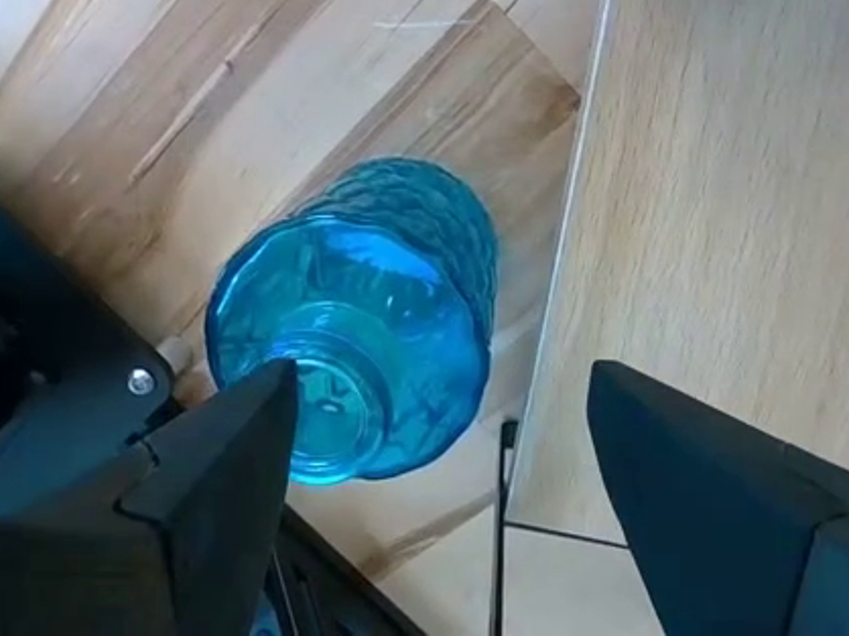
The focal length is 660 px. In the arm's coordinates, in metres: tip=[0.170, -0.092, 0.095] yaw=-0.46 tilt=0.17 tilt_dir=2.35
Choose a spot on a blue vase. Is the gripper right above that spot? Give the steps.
Blue vase: at (356, 344)
Going straight down, the gripper lands at: (461, 345)
Gap right in the image ≈ -0.018 m
Gap up in the image ≈ 0.005 m
Image right, in the arm's axes = (cos(yaw), sin(yaw)) = (cos(-0.46), sin(-0.46)) = (0.896, -0.444)
Image up, in the arm's axes = (-sin(yaw), cos(yaw)) = (0.444, 0.896)
Move = gap right · image right + gap up · image up = -0.018 · (0.896, -0.444) + 0.005 · (0.444, 0.896) = (-0.014, 0.012) m
Target = tip + move = (0.170, -0.092) + (-0.014, 0.012) = (0.156, -0.080) m
Length of the move = √((-0.014)² + 0.012²) = 0.018 m
Lined up (within 0.02 m)? 0.018 < 0.02, so yes
